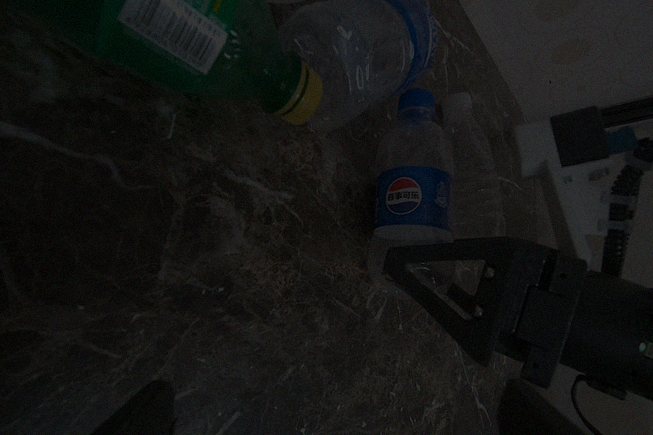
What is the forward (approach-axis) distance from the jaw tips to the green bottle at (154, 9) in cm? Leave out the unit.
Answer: 6.3
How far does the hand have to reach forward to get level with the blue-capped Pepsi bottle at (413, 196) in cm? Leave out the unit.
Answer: 14.4
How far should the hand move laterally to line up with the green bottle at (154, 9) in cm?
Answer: left by 5.7
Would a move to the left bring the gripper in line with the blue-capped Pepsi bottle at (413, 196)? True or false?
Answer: false
